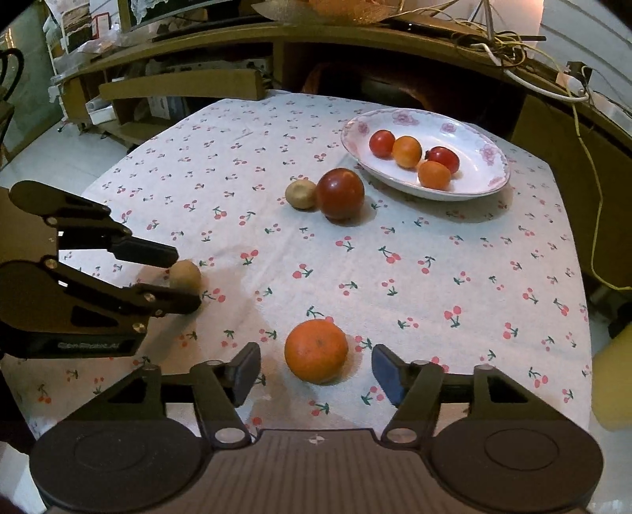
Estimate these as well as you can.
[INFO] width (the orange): 3 cm.
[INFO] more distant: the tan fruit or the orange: The tan fruit.
